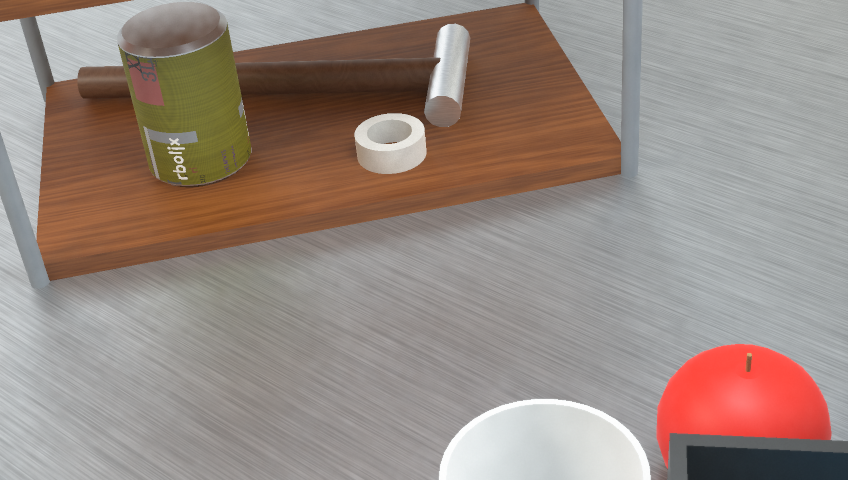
Operator: Relative to the camera, is the point at column 60, row 438 farther off than the point at column 573, row 139?
Robot: no
Operator: Relative to the camera, is the point at column 264, row 319 farther off than the hammer located at column 337, row 77?
Robot: no
Operator: Relative to the camera, is the point at column 539, row 390 farther off than the point at column 121, row 206?
Robot: no
Operator: 50 cm: is the can located at column 185, row 93 farther than that from the camera?
Robot: yes
